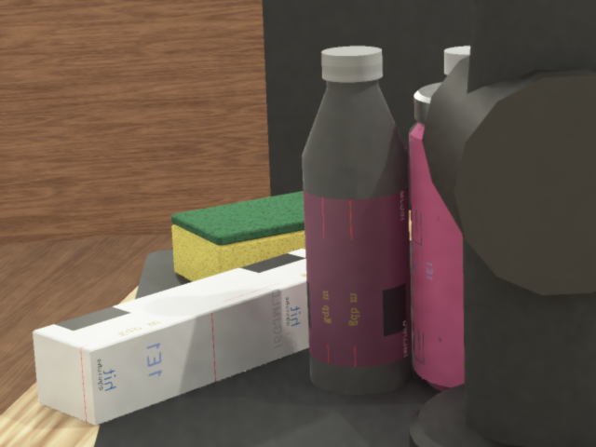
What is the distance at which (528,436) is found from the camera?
67.9 cm

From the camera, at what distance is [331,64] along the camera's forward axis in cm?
81.4

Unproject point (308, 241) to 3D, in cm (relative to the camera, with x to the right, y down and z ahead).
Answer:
(0.5, 0.9, 83.8)

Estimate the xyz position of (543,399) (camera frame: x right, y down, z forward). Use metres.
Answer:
(0.099, 0.071, 0.672)

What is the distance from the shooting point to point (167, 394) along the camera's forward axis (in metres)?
0.843

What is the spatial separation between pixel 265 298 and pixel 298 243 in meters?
0.145

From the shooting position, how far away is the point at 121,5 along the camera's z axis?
4222mm

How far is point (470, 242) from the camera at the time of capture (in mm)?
638

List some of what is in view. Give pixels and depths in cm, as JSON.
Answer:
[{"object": "bottle", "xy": [357, 232], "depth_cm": 81.9}]

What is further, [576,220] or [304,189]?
[304,189]

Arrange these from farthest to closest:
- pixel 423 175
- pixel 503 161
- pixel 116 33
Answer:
pixel 116 33 → pixel 423 175 → pixel 503 161

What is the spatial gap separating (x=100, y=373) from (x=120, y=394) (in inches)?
0.72

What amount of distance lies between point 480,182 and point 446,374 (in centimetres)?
21.7

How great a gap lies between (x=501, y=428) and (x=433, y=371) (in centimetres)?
15.2

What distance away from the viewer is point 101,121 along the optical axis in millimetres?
4291

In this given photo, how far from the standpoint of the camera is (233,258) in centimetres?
100.2

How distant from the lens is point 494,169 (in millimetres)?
632

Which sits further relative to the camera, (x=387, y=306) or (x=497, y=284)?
(x=387, y=306)
